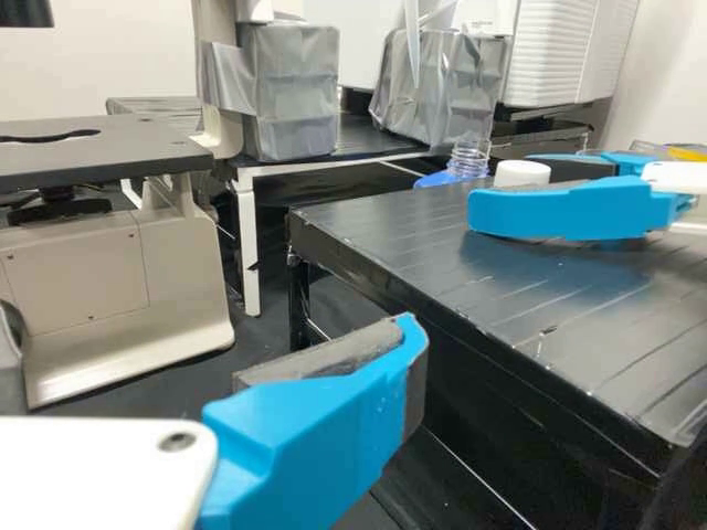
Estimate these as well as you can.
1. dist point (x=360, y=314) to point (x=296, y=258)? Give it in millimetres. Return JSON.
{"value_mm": 166}
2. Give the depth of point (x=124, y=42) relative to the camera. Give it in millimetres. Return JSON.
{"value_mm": 849}
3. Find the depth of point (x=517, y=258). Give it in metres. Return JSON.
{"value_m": 0.265}
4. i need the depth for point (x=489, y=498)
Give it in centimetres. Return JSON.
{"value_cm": 23.8}
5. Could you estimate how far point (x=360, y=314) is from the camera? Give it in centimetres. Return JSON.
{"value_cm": 48.4}
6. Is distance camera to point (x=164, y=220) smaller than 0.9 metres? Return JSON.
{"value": true}
